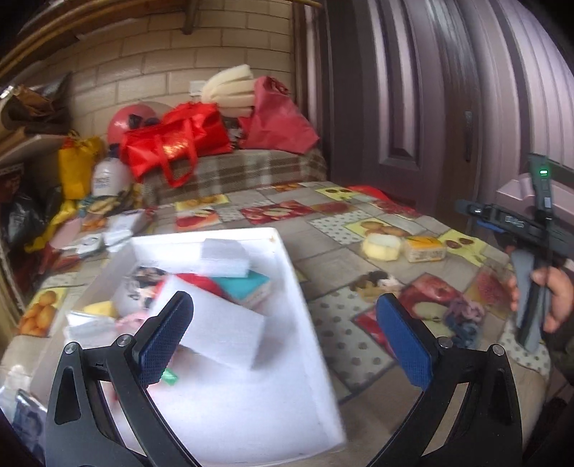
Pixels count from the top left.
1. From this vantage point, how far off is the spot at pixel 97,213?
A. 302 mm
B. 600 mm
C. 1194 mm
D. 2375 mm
B
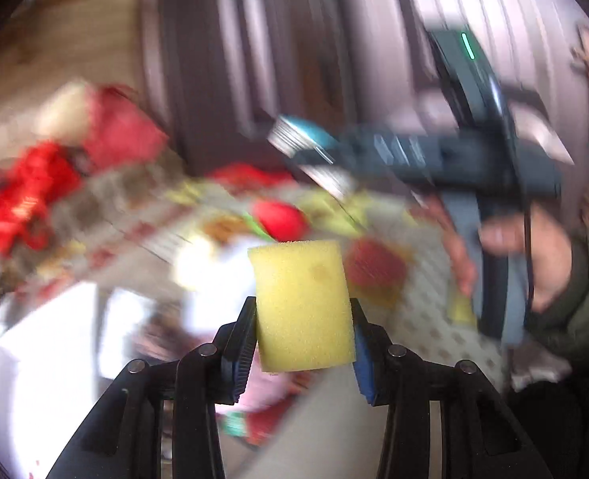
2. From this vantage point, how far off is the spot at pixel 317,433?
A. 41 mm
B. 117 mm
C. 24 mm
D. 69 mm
B
